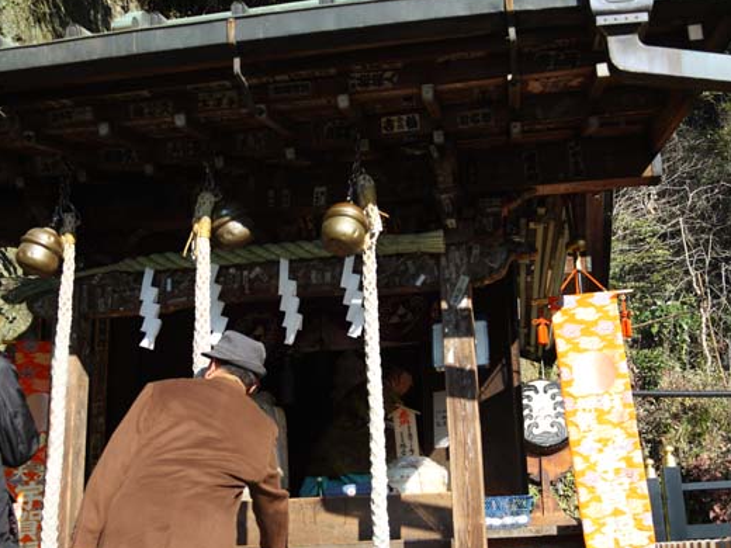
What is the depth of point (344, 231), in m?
4.449
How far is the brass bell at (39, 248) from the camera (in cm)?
496.1
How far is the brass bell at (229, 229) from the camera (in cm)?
483.2
